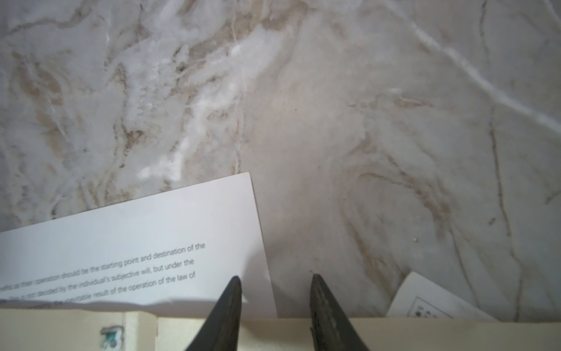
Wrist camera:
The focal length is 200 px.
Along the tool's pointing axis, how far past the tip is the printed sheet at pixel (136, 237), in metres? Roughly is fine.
0.02 m
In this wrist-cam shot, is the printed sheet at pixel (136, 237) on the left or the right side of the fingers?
Left
